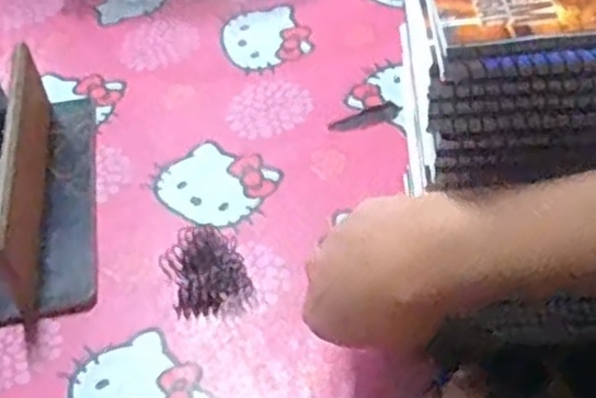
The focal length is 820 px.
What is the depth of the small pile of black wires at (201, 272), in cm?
52.8
